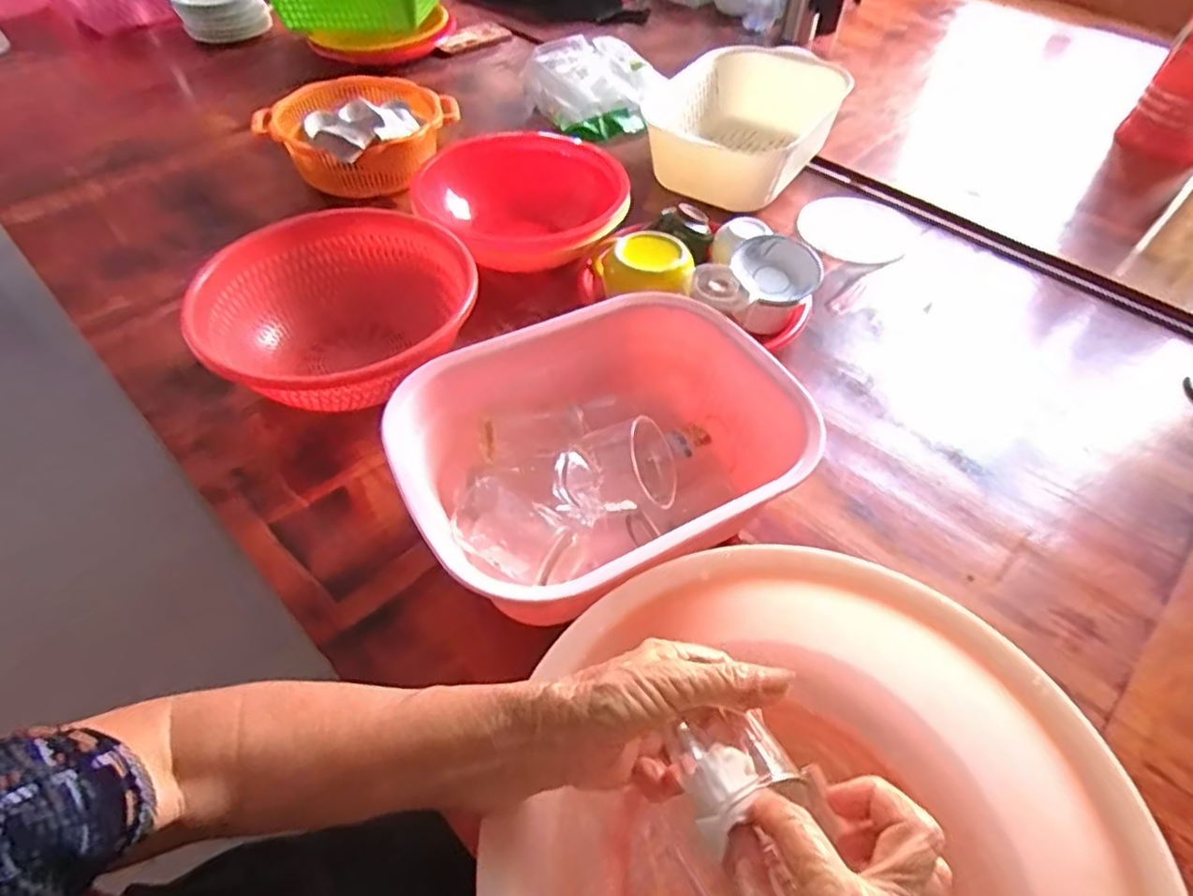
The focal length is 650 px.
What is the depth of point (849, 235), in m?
0.886
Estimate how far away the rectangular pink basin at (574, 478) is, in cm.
53.1
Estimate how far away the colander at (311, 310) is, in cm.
65.5
